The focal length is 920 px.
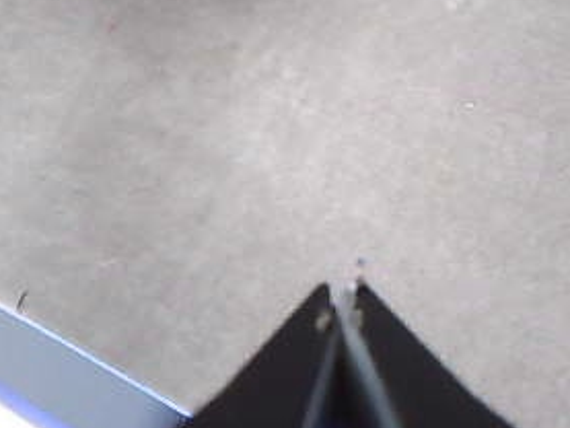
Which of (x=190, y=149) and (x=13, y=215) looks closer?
(x=190, y=149)

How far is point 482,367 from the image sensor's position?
1.209 ft

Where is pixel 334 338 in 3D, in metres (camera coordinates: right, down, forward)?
(0.006, 0.015, 0.112)

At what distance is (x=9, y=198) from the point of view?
0.470 meters

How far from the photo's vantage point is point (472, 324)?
1.221 ft

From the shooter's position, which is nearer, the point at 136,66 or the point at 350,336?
the point at 350,336

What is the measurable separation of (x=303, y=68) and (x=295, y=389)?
32.9 centimetres

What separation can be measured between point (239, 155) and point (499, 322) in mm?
138

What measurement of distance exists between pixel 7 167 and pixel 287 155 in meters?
0.151

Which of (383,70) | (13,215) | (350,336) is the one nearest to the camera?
(350,336)

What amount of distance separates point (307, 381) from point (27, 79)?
0.408m

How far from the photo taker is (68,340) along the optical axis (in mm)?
445

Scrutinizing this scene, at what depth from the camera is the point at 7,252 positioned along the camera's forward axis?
46.5 centimetres

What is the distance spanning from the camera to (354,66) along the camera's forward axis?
407mm

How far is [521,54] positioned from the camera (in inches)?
14.91

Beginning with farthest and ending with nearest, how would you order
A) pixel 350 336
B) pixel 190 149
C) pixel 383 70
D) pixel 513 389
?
pixel 190 149
pixel 383 70
pixel 513 389
pixel 350 336

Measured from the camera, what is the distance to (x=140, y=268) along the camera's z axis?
0.435m

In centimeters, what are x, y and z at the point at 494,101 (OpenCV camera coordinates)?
(8.8, -4.7, 38.1)

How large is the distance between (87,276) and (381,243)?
0.144 meters

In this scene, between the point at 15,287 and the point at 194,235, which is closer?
the point at 194,235

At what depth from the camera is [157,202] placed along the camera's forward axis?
17.20 inches

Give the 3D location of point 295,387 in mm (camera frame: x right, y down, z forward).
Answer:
(1, 18, 99)

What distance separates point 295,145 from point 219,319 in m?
0.084
